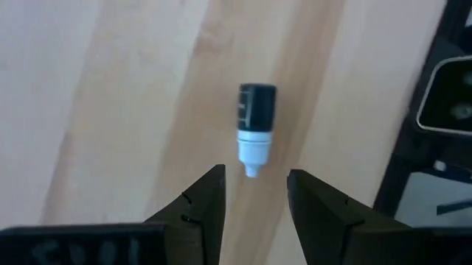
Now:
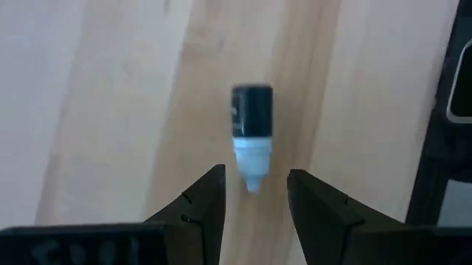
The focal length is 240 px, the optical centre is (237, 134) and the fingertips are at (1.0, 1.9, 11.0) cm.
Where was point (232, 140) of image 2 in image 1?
[236, 131]
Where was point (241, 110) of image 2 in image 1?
[248, 106]
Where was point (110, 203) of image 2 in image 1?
[119, 187]
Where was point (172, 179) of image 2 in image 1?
[179, 165]
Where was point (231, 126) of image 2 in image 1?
[237, 119]
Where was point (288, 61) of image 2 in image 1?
[291, 62]
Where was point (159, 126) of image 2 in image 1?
[170, 115]
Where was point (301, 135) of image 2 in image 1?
[296, 130]
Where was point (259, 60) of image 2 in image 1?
[266, 59]
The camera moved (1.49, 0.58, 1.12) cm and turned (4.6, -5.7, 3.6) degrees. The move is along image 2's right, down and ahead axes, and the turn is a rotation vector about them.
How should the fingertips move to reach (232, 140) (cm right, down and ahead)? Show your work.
In image 1: (236, 131)
Lens distortion: small
Corrected for the turn = (236, 131) rotated by (-4.6, 5.7, -3.6) degrees = (260, 150)
Shift in x = 260 - 232 = 28 px
Pixels from centre = 260 - 237 = 23 px
Depth = (focal length · move right - pixels from centre · move ahead) / shift = (240 · 1.49 - 23 · 1.12) / 28 = (357.6 - 25.76) / 28 = 331.84 / 28 = 11.9 cm
Right of the camera = (x - centre x) · depth / focal length = (232 - 237) · 11.9 / 240 = -0.2 cm
Down from the camera = (y - centre y) · depth / focal length = (140 - 134) · 11.9 / 240 = 0.3 cm
From the fingertips = (right, down, depth) - fingertips = (-0.2, 0.3, 11.9) - (1.0, 1.9, 11.0) = (-1.2, -1.6, 0.9) cm
Between the fingers? maybe
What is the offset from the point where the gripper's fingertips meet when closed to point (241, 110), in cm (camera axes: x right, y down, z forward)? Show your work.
In image 1: (248, 106)
Lens distortion: small
Corrected for the turn = (248, 106) rotated by (-4.6, 5.7, -3.6) degrees = (271, 124)
Shift in x = 271 - 241 = 30 px
Pixels from centre = 271 - 237 = 34 px
Depth = (focal length · move right - pixels from centre · move ahead) / shift = (240 · 1.49 - 34 · 1.12) / 30 = (357.6 - 38.08) / 30 = 319.52 / 30 = 10.7 cm
Right of the camera = (x - centre x) · depth / focal length = (241 - 237) · 10.7 / 240 = 0.2 cm
Down from the camera = (y - centre y) · depth / focal length = (110 - 134) · 10.7 / 240 = -1.1 cm
From the fingertips = (right, down, depth) - fingertips = (0.2, -1.1, 10.7) - (1.0, 1.9, 11.0) = (-0.8, -3.0, -0.3) cm
Between the fingers? no
